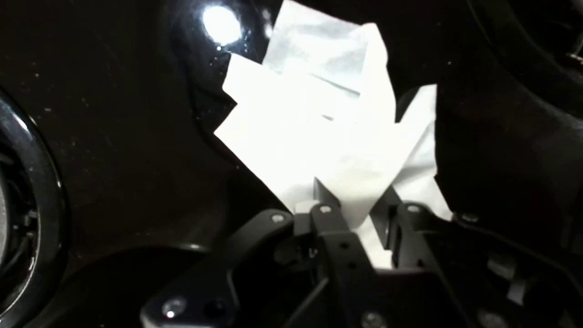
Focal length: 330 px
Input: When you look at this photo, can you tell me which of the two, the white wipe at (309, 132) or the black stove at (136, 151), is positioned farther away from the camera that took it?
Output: The black stove
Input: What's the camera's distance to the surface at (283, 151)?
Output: 16.1cm
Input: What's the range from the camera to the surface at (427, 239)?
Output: 10.0cm
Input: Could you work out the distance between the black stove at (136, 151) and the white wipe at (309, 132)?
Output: 10.2cm
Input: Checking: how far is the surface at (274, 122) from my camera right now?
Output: 16.3cm
